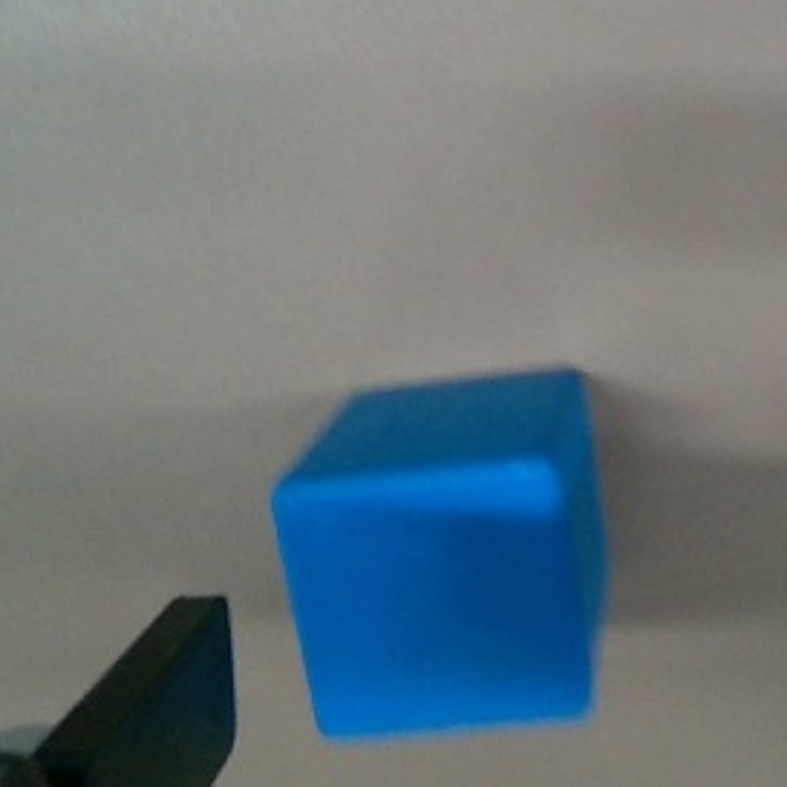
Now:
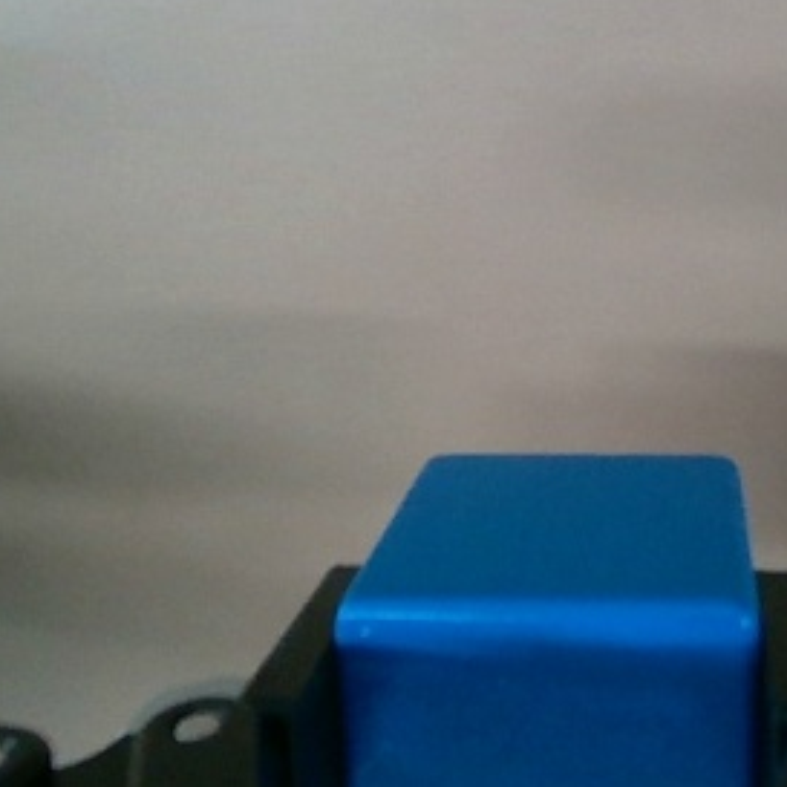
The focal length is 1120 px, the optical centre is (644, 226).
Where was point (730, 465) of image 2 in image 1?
moved
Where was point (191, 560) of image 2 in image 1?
out of view
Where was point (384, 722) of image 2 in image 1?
moved
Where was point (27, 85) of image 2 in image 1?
out of view
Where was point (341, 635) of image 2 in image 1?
on the gripper
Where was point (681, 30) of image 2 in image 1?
out of view
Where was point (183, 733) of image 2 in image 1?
on the gripper
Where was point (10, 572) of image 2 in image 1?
out of view
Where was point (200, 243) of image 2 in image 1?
out of view
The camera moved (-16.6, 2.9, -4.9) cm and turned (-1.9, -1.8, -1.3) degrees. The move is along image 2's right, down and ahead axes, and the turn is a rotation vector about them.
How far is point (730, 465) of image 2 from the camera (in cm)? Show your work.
In image 1: it moved, so can't triangulate
Depth by eye: about 16.4 cm
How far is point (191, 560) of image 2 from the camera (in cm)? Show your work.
In image 1: out of view, so can't triangulate
Depth by eye: about 31.7 cm
